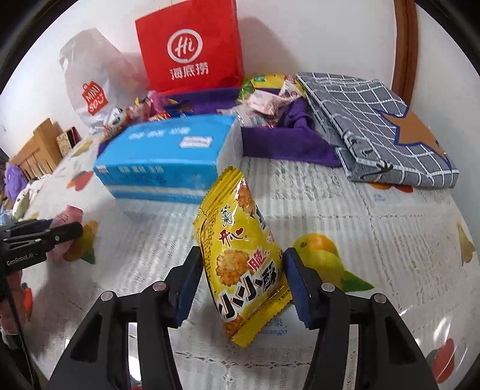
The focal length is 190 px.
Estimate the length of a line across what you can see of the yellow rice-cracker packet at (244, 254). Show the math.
Real size ≈ 4.4 cm
Edge pixels: (204, 265), (278, 245)
Apparent size = √((278 − 204)² + (265 − 245)²) = 77 px
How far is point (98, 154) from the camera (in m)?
0.25
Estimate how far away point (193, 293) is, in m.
0.08
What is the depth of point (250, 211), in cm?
9.7
